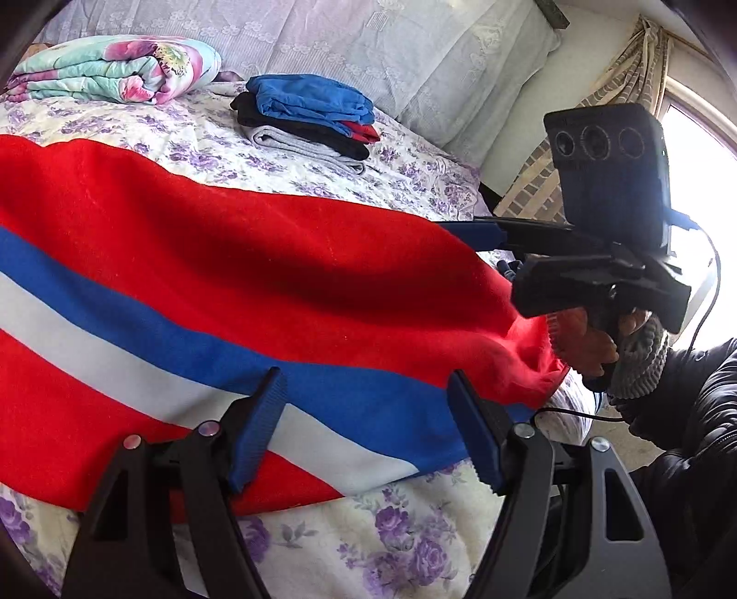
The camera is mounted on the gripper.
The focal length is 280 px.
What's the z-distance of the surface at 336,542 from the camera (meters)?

Its depth is about 0.073 meters.

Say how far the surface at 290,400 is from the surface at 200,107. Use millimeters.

572 millimeters or so.

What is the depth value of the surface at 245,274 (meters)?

The depth is 0.114 meters.

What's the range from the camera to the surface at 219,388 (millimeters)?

Depth: 94 millimeters.

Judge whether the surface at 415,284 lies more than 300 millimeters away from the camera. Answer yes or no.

No.

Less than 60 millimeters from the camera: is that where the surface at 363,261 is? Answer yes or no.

No.

